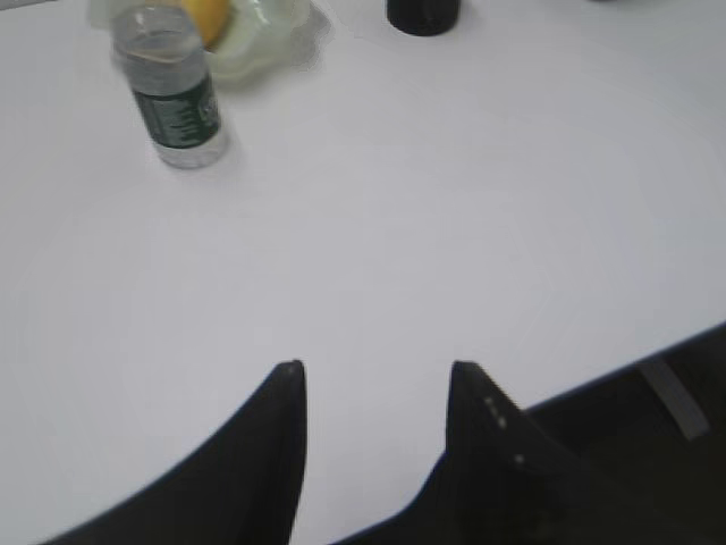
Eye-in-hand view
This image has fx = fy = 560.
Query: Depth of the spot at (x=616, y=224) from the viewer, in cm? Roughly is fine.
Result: 44 cm
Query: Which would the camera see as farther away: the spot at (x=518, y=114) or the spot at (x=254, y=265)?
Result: The spot at (x=518, y=114)
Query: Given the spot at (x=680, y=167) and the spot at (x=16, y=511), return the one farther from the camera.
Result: The spot at (x=680, y=167)
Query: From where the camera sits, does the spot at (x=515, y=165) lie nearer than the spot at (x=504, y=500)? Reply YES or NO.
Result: NO
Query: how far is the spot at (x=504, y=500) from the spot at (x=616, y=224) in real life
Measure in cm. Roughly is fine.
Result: 41 cm
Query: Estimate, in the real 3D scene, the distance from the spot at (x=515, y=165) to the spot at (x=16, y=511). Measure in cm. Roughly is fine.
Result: 42 cm
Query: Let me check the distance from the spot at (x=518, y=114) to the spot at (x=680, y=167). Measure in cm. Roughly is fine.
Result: 14 cm
